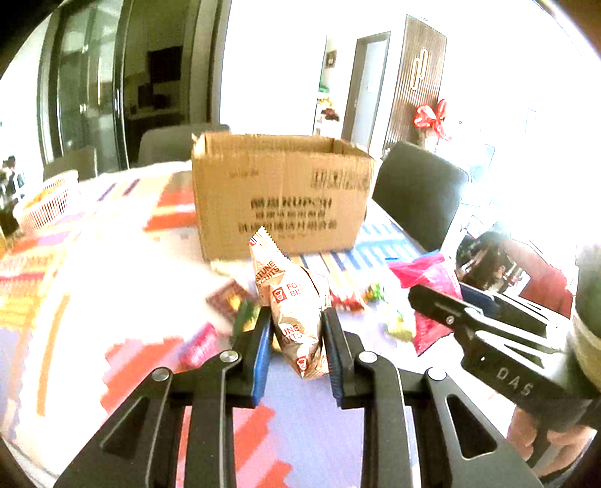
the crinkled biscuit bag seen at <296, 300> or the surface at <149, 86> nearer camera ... The crinkled biscuit bag seen at <296, 300>
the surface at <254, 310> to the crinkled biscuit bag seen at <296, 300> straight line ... 137 mm
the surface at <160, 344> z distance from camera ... 200 mm
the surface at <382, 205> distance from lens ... 840 mm
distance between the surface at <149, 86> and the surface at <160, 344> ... 3824 mm
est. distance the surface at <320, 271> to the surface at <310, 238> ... 48 mm
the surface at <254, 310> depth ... 226 mm
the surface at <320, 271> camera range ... 317 mm
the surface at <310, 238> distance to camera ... 318 mm
